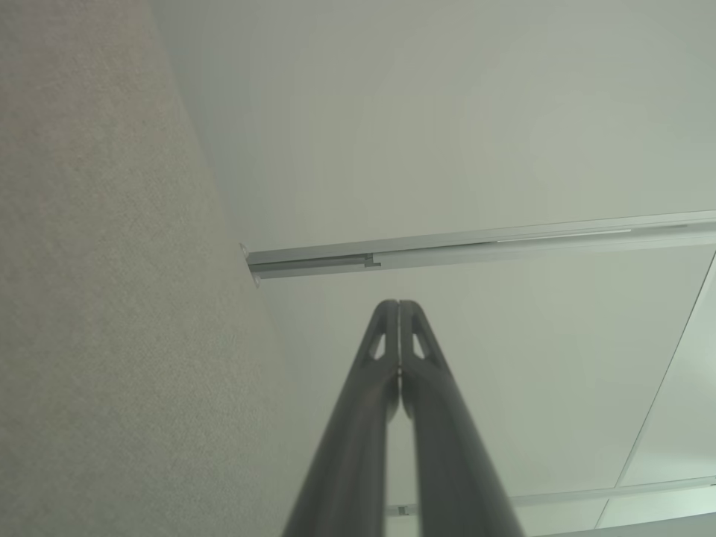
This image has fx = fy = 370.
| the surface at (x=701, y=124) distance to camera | 0.490 m |
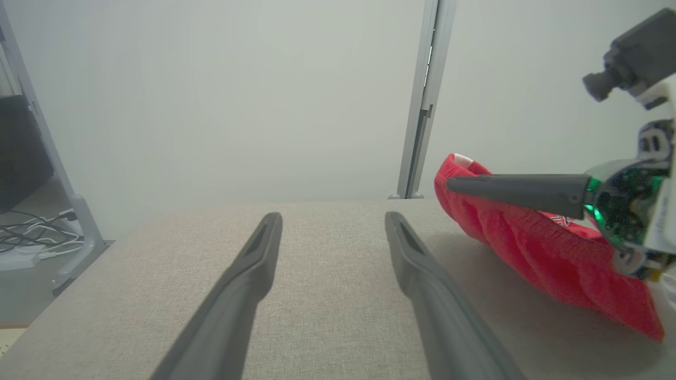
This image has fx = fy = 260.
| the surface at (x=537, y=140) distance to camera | 0.715 m |
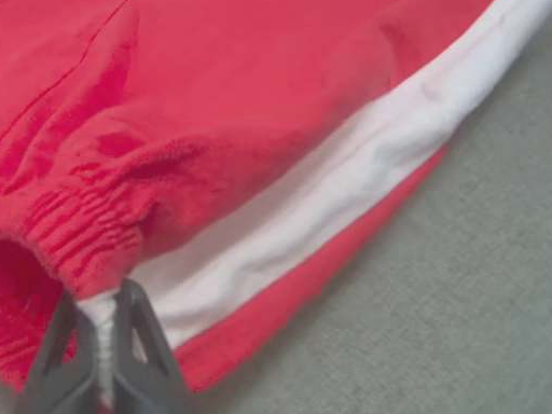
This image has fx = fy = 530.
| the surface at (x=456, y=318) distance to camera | 0.183 m |
